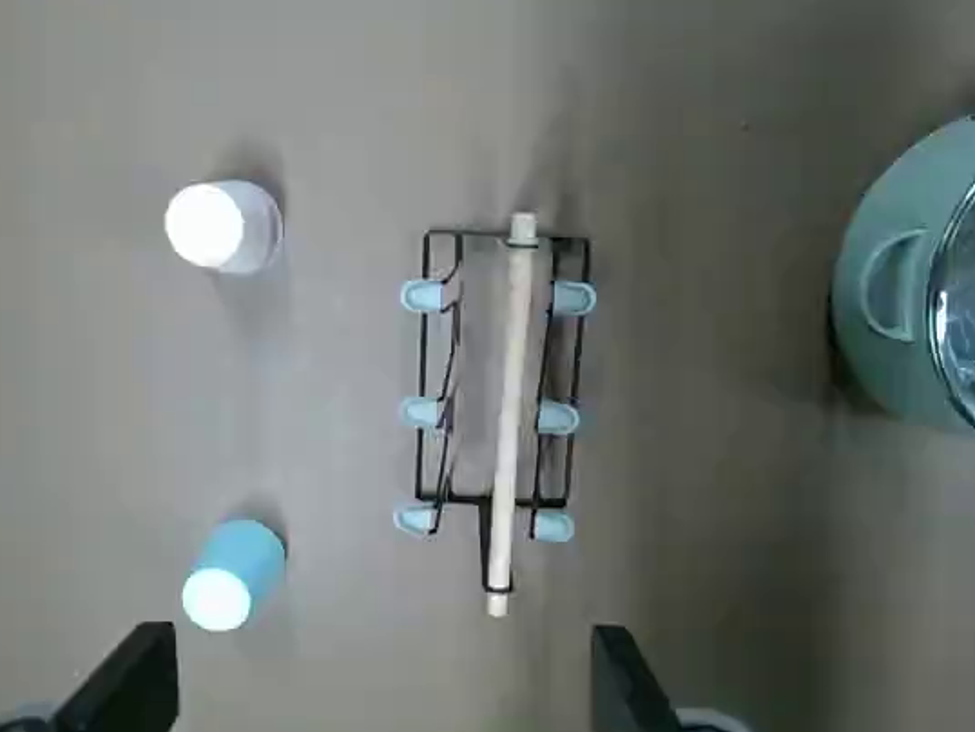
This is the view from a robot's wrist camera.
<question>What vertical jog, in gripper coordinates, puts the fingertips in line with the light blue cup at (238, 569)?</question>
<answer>13.1 centimetres down</answer>
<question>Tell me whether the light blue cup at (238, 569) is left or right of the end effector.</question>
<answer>left</answer>
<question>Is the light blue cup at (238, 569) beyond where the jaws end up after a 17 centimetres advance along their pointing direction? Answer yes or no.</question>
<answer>Yes</answer>
